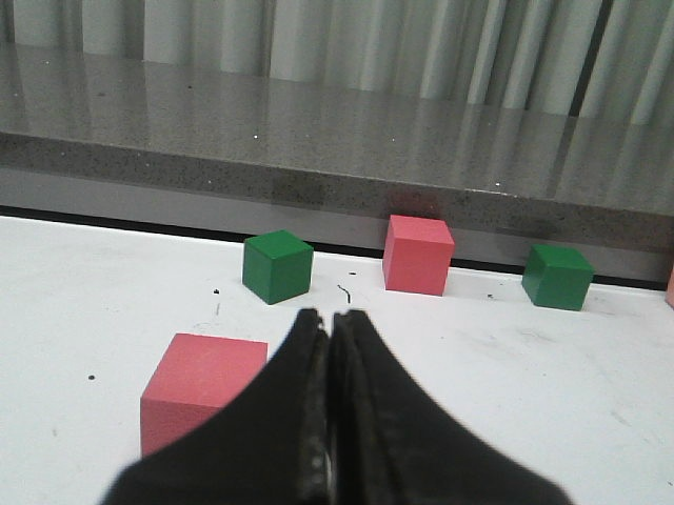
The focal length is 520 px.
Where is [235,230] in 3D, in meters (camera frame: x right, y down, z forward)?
(-0.118, 0.002, 0.595)

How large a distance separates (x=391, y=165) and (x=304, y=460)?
1.851 feet

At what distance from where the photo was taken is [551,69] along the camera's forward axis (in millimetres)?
1125

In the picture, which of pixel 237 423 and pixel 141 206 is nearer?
pixel 237 423

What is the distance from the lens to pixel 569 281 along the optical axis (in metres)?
0.522

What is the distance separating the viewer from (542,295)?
0.530m

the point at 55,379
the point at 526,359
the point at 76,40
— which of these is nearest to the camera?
the point at 55,379

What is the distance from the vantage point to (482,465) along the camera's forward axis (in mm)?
63

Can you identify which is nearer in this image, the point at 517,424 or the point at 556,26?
the point at 517,424

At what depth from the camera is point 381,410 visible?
3.01 inches

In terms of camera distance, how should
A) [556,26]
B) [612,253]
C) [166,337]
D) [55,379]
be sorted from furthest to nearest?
[556,26] → [612,253] → [166,337] → [55,379]

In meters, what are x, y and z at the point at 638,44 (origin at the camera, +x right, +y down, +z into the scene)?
(0.634, -0.389, 1.096)

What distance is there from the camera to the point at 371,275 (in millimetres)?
557

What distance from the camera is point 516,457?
34.6cm

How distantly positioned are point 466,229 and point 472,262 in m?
0.044

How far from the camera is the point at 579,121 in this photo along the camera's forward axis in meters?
1.092

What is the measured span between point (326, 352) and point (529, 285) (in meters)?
0.488

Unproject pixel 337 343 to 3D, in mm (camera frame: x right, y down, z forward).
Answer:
(0, 26, 116)

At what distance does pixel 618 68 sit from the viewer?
1.115 metres

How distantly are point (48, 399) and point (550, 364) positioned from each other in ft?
1.271

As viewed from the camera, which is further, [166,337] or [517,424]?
[166,337]

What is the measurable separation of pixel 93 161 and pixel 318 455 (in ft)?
1.874

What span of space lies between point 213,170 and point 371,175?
6.79 inches
